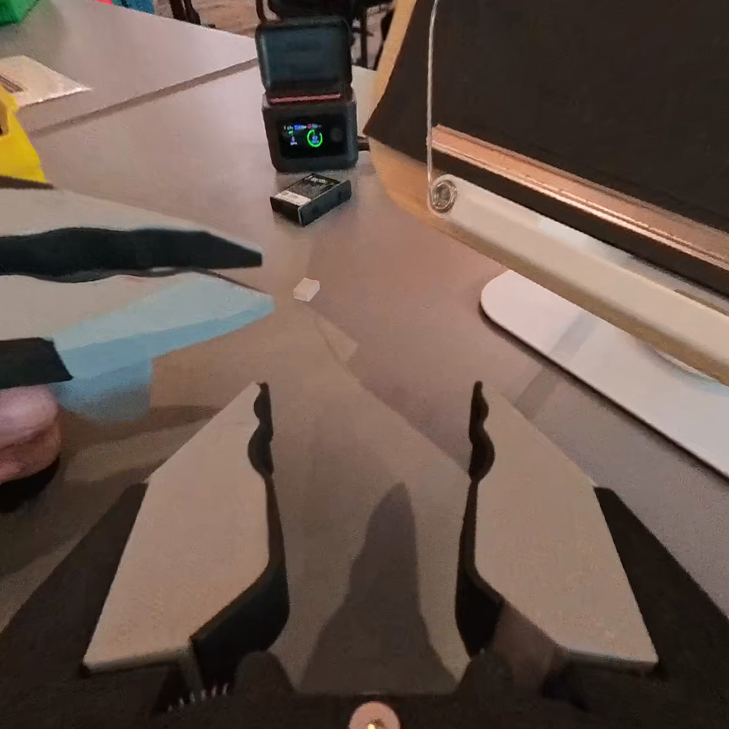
Compute the depth of the small black box at (x=310, y=197) in camera coordinates. Use centimeters. Roughly is fine. Return JSON. -> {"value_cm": 36}
What's the z-distance of the small white block at (x=306, y=289) from the camera (centimeters)? Roughly is fine. Return JSON. -> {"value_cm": 29}
Given the lit screen at (x=310, y=134) and the surface at (x=345, y=348), return the one farther from the camera. Return JSON. -> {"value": "lit screen at (x=310, y=134)"}
Order the surface at (x=44, y=397) and the surface at (x=540, y=630) by distance to the camera: which is closest? Return JSON. -> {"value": "surface at (x=540, y=630)"}
how far between the small white block at (x=306, y=289) and the surface at (x=581, y=243)
Use centimeters. Roughly is fine. Return JSON. -> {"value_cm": 18}
From this vantage point, how far off is the surface at (x=477, y=401) (centimeters)? Roughly is fine. Return JSON. -> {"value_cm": 12}
Distance from camera: which is greater, the surface at (x=492, y=637) or the surface at (x=581, y=243)? Return JSON. -> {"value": "surface at (x=581, y=243)"}
